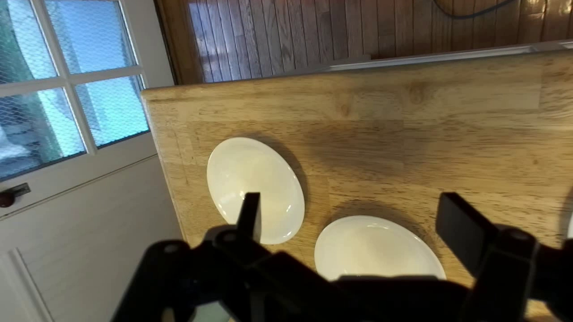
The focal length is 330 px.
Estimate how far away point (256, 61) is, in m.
1.44
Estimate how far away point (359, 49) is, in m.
1.20
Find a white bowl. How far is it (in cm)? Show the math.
Pixel: (247, 168)
Edge pixels: (208, 160), (303, 218)
Size in pixels = sqrt((303 - 208)**2 + (218 - 160)**2) = 111 px
Physical size ~ 13.3 cm
Depth = focal length * physical size / size in pixels = 330 * 13.3 / 111 = 39.5 cm
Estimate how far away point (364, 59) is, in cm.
120.3
